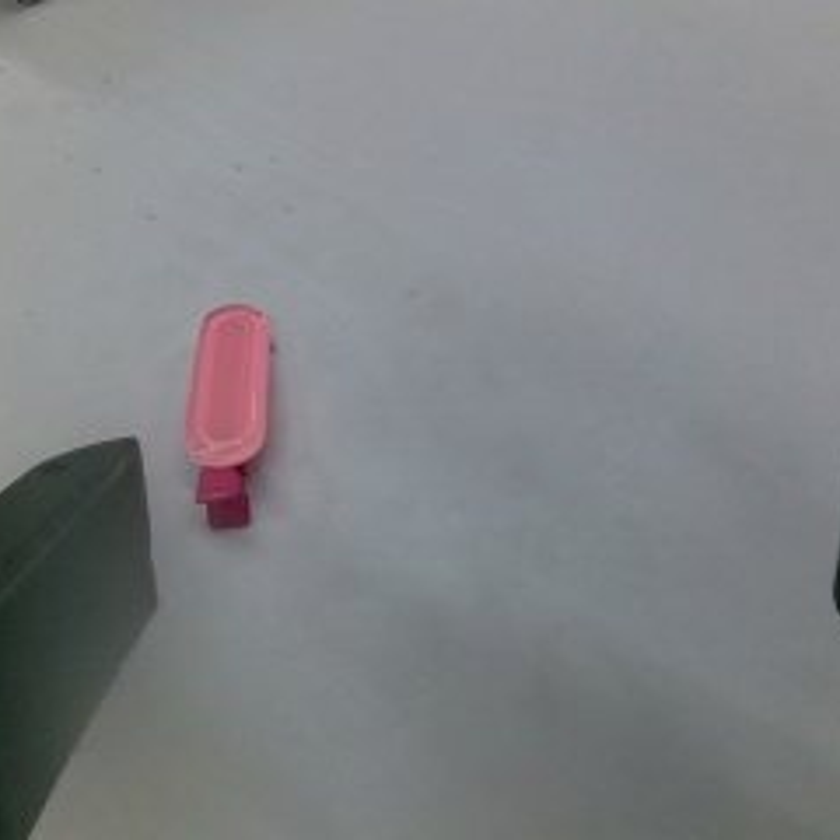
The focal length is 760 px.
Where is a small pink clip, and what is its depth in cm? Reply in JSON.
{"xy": [225, 404], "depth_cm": 15.1}
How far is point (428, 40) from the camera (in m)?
0.24
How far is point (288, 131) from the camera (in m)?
0.21
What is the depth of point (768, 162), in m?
0.21
